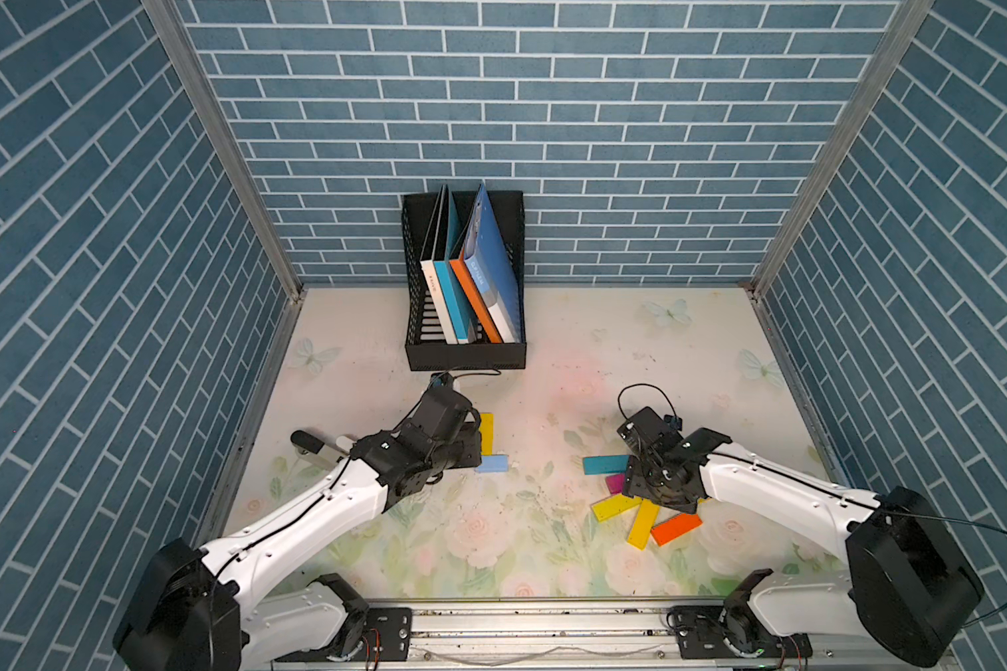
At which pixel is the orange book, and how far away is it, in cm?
(462, 271), 87.8 cm
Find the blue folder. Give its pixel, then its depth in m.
(491, 265), 1.045 m
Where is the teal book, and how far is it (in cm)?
(453, 288), 89.8 cm
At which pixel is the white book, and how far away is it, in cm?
(431, 271), 86.0 cm
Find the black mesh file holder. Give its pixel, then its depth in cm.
(425, 343), 109.7 cm
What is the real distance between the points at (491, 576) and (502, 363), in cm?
42.2
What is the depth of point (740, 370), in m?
1.09
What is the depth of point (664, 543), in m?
0.84
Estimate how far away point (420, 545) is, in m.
0.84
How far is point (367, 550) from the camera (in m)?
0.84
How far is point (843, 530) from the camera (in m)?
0.46
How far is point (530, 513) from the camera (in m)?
0.88
